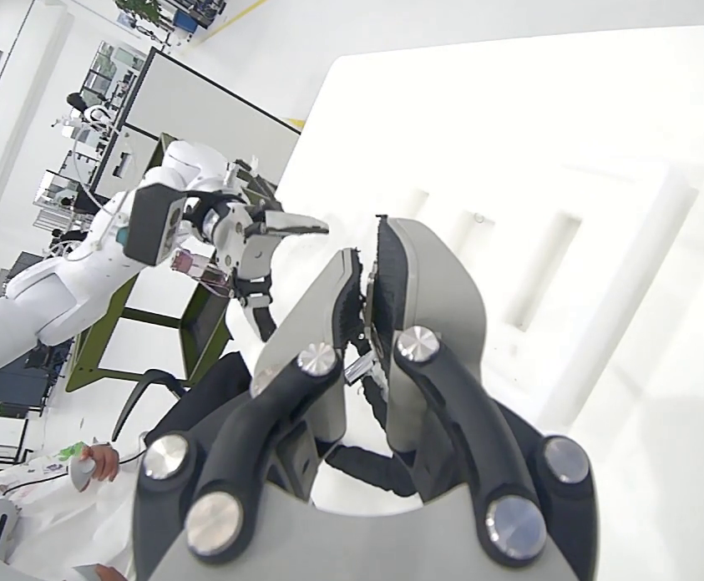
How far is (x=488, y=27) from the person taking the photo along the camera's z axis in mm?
1348

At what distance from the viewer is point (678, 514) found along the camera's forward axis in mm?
235

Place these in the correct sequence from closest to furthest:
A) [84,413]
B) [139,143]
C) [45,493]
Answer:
[45,493], [139,143], [84,413]

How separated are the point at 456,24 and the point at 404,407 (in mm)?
1838

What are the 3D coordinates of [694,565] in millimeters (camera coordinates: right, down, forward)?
(206, 169, 223)

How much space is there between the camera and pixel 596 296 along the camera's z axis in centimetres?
26.4

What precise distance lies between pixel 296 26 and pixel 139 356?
9.985 ft

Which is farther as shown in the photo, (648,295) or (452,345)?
(648,295)

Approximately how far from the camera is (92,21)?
5.294 m

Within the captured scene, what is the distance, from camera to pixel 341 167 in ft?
2.087

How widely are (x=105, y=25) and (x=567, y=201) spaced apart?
24.013ft

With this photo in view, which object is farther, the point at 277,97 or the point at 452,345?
the point at 277,97

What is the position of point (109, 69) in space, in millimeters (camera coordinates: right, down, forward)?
(-3469, -3100, 5411)

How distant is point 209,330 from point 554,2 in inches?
62.68

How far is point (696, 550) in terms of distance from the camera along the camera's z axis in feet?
0.736

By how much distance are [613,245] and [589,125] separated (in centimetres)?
13.5

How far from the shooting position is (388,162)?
537 mm

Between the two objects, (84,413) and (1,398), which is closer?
(84,413)

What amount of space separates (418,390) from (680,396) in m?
0.260

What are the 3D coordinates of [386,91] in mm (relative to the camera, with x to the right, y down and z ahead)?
(46, -303, 579)

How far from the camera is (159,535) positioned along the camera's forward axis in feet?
0.217

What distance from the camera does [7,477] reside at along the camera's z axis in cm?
94.7

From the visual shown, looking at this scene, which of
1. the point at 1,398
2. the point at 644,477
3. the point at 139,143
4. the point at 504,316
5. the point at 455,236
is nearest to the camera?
the point at 644,477
